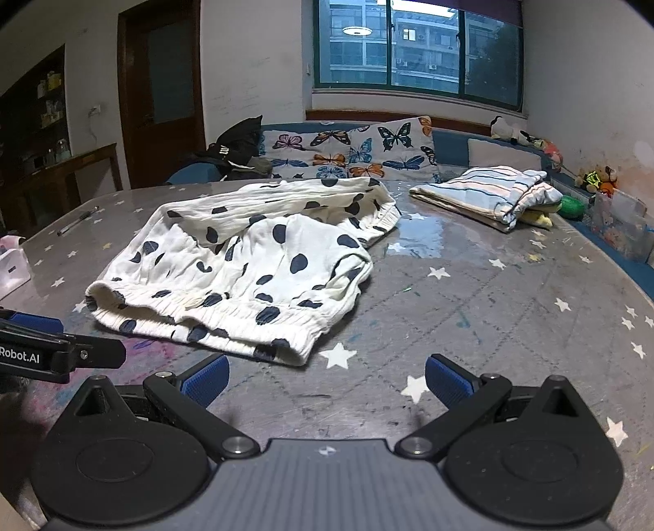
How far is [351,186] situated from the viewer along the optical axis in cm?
33.6

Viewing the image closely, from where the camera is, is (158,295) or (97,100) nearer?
(158,295)

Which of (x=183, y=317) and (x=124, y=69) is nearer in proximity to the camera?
(x=183, y=317)

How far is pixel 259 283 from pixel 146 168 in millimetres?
2908

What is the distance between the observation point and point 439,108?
222.5 centimetres

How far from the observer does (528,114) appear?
2157 mm

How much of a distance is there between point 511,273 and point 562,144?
2.480 meters

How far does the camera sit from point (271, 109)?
77.04 inches

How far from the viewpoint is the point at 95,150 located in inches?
73.89

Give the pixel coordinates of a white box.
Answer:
(12, 265)

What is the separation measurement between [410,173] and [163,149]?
2124 millimetres

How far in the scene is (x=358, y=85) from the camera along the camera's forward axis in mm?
2376

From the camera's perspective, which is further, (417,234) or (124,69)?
(124,69)

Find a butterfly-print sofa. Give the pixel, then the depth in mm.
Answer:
[356, 150], 1816 mm

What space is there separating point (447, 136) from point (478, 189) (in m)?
1.711

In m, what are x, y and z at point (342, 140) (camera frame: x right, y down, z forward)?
(0.105, -0.917, 1.810)

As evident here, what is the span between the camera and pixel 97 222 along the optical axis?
482mm

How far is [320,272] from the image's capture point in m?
0.258

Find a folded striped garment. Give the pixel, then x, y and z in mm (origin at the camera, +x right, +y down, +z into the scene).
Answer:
[491,193], at (265, -143, 424)

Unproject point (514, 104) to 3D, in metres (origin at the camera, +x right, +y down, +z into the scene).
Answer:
(1.890, -1.794, 2.234)
